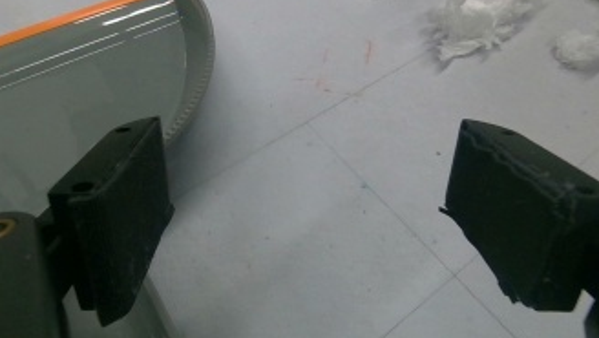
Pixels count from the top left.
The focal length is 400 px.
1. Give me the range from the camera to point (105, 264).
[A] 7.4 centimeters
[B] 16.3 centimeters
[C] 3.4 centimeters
[A] 7.4 centimeters
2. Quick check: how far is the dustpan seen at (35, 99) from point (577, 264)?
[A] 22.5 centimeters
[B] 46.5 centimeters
[A] 22.5 centimeters
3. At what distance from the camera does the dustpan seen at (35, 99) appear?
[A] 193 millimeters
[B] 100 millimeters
[A] 193 millimeters
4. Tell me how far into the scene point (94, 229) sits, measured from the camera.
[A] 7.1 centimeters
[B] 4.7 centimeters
[A] 7.1 centimeters
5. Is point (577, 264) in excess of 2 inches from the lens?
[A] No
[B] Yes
[B] Yes
